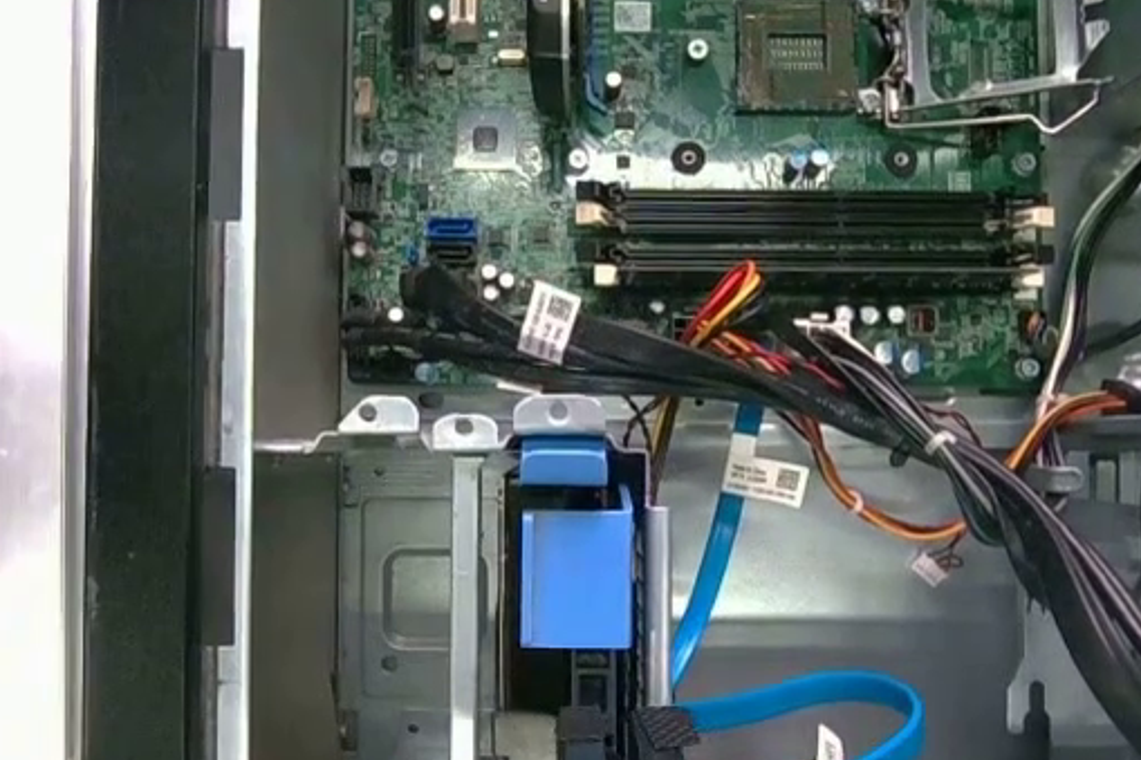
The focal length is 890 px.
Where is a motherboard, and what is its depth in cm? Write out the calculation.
Position in the image: (624, 93)
Opposite edges: (350, 111), (1036, 126)
Span in pixels = √((1036 - 350)² + (126 - 111)²) = 686 px
Physical span ≈ 24.1 cm
Distance = focal length · physical span / span in pixels = 890 · 24.1 / 686 = 31.3 cm
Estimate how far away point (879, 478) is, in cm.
32.1
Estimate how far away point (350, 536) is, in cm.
32.5
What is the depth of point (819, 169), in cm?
31.1
